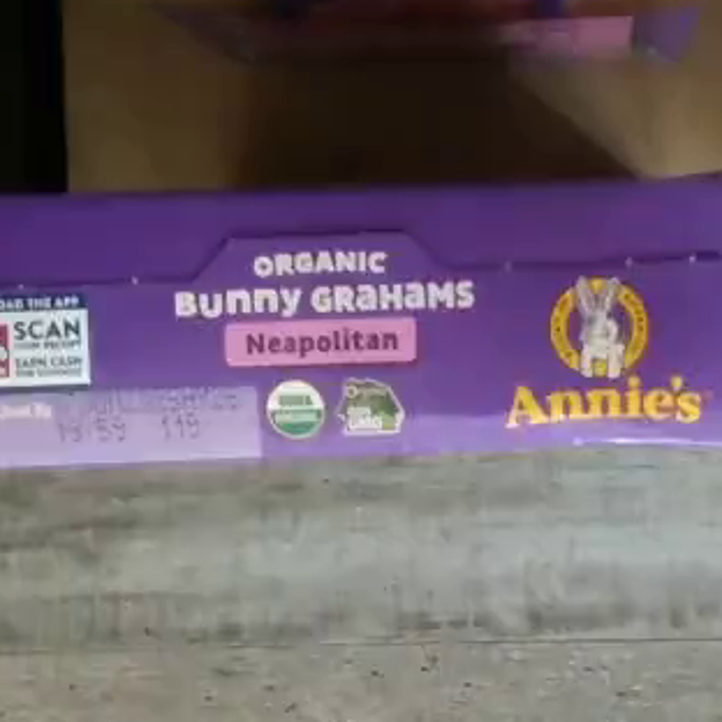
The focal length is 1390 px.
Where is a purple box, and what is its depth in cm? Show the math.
Location: (410, 322)
Edge pixels: (331, 192), (339, 456)
Apparent span = sqrt((339 - 331)**2 + (456 - 192)**2) = 264 px
Actual span ~ 4.3 cm
Depth = focal length * actual span / apparent span = 1390 * 4.3 / 264 = 22.6 cm
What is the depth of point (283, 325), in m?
0.227
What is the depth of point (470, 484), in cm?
49.6
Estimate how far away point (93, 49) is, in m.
0.448
